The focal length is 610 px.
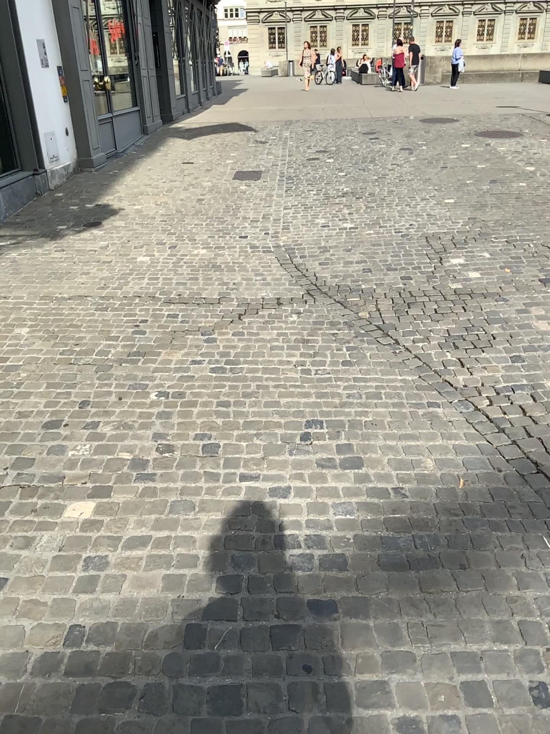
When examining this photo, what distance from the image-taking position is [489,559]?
2.09 m

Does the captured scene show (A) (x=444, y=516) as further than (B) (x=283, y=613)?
Yes

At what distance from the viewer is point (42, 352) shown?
11.6ft

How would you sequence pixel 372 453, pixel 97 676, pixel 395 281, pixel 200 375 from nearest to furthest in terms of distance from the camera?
pixel 97 676 → pixel 372 453 → pixel 200 375 → pixel 395 281

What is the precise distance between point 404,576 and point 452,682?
39 centimetres

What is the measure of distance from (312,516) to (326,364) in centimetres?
128

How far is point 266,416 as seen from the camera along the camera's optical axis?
9.64 feet

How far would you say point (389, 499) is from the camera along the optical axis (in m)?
2.38

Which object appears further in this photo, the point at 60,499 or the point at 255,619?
the point at 60,499

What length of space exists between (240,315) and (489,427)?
72.0 inches

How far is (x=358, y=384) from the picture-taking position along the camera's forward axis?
3.22m

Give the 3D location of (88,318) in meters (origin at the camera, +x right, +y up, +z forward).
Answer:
(-1.21, 0.27, 3.99)

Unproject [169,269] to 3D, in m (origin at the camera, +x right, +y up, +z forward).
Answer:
(-0.83, 0.71, 4.83)

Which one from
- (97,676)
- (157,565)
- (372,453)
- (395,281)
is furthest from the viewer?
(395,281)

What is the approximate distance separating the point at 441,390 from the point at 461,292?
1.36 m

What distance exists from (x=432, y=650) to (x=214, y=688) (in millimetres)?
629

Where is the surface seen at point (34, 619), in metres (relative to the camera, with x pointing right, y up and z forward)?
(-0.73, -0.79, 1.85)

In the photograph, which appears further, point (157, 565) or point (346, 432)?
point (346, 432)

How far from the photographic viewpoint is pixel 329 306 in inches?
164

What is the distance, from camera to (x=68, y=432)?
110 inches

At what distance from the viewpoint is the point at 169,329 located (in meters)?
3.85

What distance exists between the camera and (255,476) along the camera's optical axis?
8.25 ft

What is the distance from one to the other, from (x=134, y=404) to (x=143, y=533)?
0.94m
